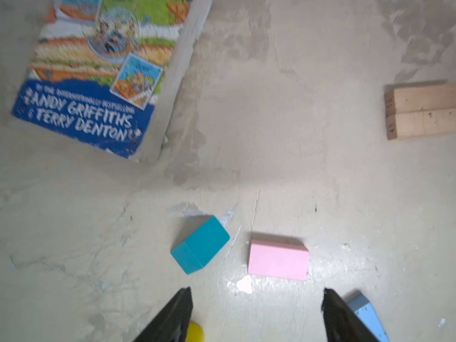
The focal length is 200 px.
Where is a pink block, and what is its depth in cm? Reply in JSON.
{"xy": [277, 260], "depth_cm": 19.8}
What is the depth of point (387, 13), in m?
0.226
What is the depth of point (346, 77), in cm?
22.1
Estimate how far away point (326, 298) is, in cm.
8.8
